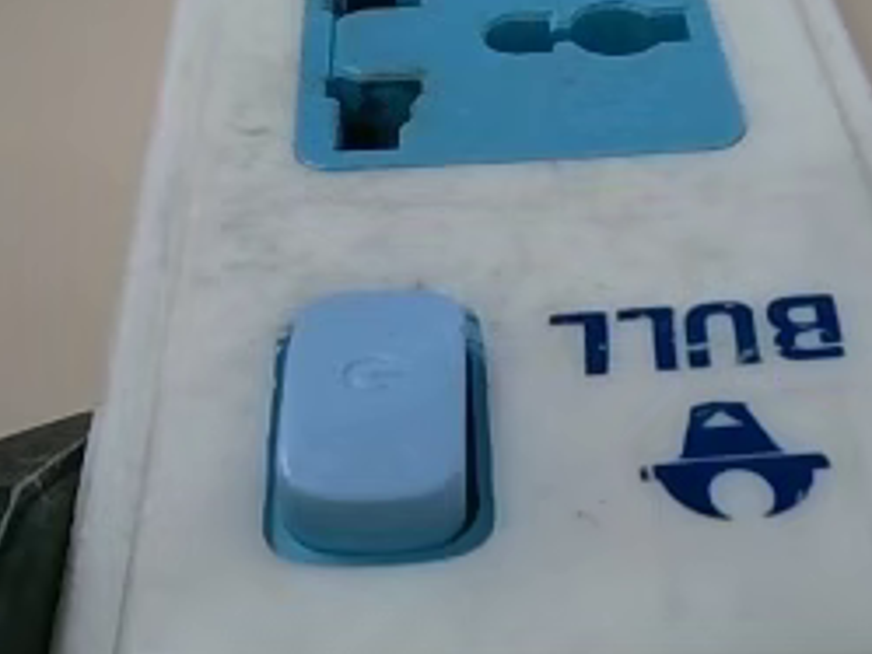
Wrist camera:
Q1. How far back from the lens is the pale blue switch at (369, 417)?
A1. I'd estimate 7.4 centimeters.

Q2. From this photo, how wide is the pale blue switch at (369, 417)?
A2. My estimate is 1.0 centimeters.

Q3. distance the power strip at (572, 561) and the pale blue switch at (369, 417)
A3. Just about 1.3 centimeters.

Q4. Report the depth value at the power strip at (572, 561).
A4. Approximately 7.1 centimeters.

